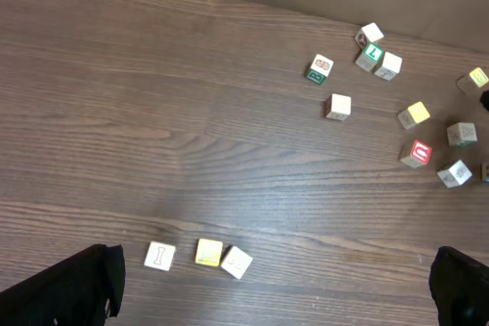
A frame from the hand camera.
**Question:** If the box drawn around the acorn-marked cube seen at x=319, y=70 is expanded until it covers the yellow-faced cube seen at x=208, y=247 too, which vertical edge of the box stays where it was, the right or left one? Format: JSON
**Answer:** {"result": "right"}

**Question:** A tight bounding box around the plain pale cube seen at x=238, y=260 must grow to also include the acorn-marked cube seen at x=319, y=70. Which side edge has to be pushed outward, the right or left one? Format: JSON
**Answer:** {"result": "right"}

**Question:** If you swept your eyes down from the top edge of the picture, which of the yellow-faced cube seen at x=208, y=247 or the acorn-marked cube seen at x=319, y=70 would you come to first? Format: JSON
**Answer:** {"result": "the acorn-marked cube"}

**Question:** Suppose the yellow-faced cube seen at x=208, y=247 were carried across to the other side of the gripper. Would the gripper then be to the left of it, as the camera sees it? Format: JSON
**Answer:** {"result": "yes"}

